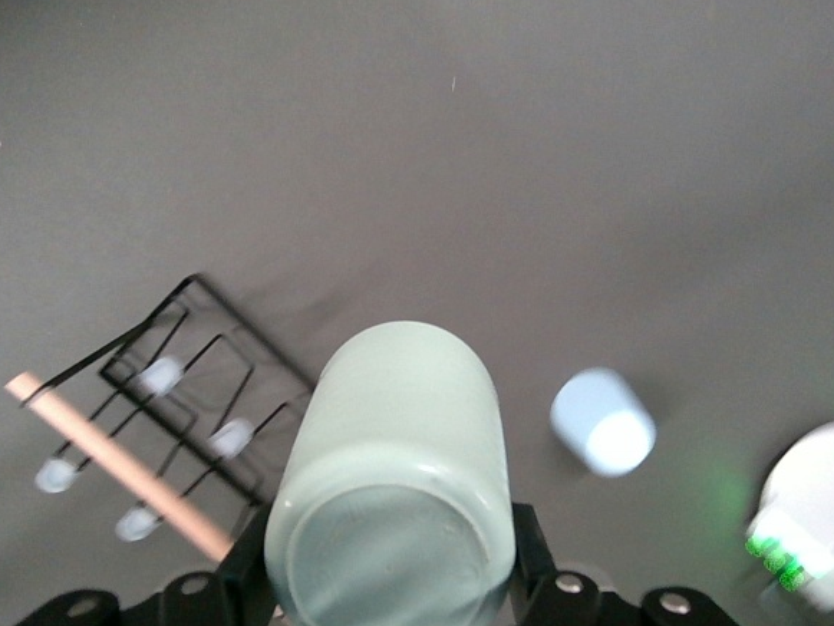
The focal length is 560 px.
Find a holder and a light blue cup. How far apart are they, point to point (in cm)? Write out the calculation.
Holder: at (203, 384), depth ≈ 52.7 cm
Light blue cup: at (602, 421), depth ≈ 47.6 cm
Difference across the image ≈ 36.4 cm
Depth difference = 52.7 - 47.6 = 5.1 cm
Straight-line distance = √(difference across the image² + depth difference²) = √(36.4² + 5.1²) = 36.8 cm
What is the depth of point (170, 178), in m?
0.47
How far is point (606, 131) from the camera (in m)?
0.49
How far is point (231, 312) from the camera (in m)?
0.51
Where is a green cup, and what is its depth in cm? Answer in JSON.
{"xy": [389, 486], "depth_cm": 11.7}
